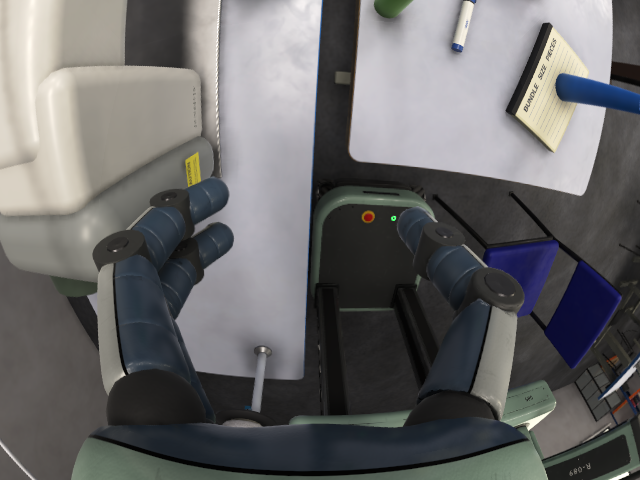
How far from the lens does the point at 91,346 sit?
1788 millimetres

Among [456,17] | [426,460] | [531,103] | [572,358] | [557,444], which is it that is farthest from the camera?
[557,444]

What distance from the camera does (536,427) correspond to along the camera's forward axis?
245.3 cm

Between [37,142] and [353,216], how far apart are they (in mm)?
955

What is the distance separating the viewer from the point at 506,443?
0.096ft

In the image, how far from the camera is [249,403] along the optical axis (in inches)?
86.84

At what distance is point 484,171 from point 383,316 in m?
1.365

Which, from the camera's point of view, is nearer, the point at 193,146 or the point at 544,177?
the point at 193,146

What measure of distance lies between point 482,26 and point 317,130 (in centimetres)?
85.2

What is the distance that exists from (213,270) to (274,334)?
0.205 m

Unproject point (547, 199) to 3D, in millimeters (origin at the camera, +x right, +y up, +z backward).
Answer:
(1337, 238, -1272)

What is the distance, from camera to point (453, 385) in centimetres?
5.1

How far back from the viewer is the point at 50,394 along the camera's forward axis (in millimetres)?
1163

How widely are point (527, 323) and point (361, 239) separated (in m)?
1.879

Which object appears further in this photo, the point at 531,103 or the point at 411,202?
the point at 411,202

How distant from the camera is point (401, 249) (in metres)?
1.094

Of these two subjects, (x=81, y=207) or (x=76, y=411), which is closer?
(x=81, y=207)

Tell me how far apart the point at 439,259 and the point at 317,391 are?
7.699ft

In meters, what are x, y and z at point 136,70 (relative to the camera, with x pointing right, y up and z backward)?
(-0.161, 0.149, -0.180)

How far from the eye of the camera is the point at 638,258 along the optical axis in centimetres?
155.1

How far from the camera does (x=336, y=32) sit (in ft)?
2.920

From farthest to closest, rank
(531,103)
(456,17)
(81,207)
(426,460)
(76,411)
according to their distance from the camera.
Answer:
(76,411)
(531,103)
(456,17)
(81,207)
(426,460)

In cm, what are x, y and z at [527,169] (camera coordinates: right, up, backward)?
(38.7, 13.1, -41.6)
